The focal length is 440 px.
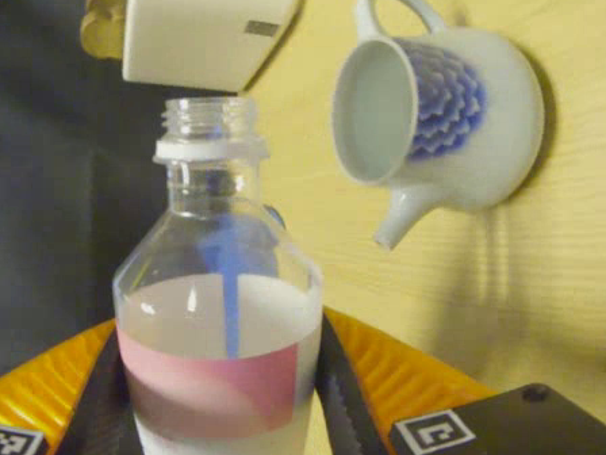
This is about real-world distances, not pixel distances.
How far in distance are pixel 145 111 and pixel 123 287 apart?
0.466 meters

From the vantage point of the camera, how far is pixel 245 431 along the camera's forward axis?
0.379 ft

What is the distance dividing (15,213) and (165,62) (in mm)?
275

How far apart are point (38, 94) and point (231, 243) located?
1.640 ft

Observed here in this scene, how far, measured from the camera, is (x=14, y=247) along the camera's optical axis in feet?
1.422

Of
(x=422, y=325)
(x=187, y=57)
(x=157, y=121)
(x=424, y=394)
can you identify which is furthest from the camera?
(x=157, y=121)

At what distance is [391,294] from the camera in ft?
0.905

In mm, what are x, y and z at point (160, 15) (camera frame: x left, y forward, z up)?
(120, 316, 206)

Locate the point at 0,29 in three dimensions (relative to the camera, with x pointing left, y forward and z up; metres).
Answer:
(0.411, 0.423, 0.293)

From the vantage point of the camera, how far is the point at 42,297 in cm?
44.7

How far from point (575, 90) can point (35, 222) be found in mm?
527

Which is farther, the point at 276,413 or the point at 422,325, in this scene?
the point at 422,325

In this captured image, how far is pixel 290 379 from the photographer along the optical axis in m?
0.117

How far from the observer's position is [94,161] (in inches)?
18.81

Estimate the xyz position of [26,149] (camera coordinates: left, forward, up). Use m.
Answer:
(0.336, 0.441, 0.095)

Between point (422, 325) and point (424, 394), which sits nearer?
point (424, 394)

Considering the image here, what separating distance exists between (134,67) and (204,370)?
42.0 centimetres

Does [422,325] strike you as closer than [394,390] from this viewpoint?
No

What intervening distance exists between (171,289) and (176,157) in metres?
0.038

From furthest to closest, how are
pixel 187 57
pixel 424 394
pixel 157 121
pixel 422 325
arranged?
1. pixel 157 121
2. pixel 187 57
3. pixel 422 325
4. pixel 424 394

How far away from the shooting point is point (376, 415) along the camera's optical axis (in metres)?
0.096

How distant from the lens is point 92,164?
0.477m

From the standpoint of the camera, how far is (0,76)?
0.426 meters
